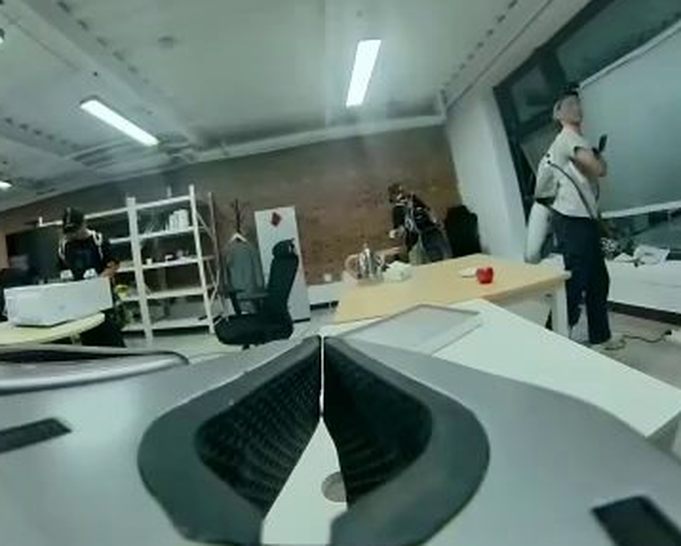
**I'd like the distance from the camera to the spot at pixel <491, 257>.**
1.782 meters

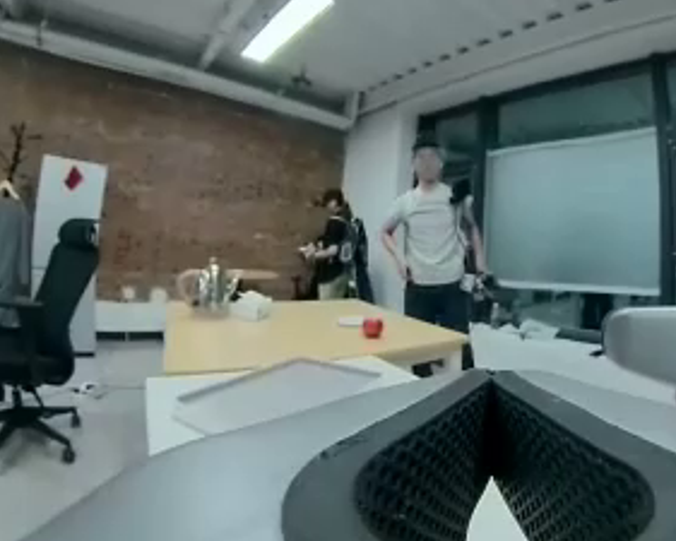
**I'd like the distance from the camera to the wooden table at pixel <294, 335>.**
1.381 meters

